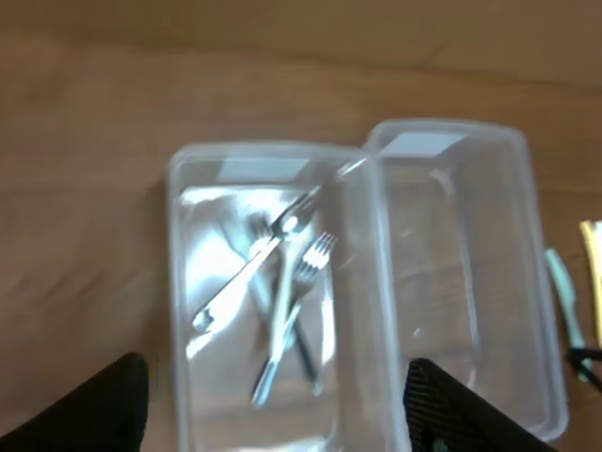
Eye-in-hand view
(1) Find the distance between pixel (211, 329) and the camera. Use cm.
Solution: 41.4 centimeters from the camera.
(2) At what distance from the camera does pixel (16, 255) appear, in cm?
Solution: About 36.7 centimeters.
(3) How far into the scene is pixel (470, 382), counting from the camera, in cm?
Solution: Maybe 50.3 centimeters.
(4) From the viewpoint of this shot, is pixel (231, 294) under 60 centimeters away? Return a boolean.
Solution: true
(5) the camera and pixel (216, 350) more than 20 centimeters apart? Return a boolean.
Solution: true
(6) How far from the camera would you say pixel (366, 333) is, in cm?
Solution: Depth: 47.0 centimeters.
